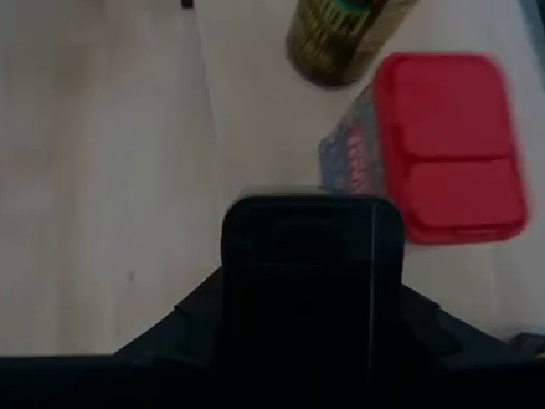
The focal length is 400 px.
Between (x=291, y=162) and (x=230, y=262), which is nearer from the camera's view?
(x=230, y=262)

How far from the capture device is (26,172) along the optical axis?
0.33 m

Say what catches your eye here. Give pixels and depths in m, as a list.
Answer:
- black box (313, 272): 0.075 m
- red tin (448, 142): 0.134 m

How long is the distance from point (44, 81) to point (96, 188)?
0.355ft

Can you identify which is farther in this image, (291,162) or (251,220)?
(291,162)

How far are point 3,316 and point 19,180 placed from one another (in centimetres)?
10.9

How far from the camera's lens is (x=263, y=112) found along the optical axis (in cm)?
21.6

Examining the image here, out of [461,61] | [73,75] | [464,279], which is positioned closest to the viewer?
[461,61]

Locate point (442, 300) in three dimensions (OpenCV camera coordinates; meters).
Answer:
(0.086, 0.048, 0.207)

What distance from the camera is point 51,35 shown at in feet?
1.16

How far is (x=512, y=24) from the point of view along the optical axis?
24.7cm

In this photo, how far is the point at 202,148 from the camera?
0.36 metres

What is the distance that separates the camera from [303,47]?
0.20 meters

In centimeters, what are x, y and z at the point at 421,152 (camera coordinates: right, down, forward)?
(4.8, -1.7, 13.2)

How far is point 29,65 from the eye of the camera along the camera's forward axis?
345 mm

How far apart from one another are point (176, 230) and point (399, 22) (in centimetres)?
23.4

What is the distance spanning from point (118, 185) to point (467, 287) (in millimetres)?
270

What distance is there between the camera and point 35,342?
0.30 meters
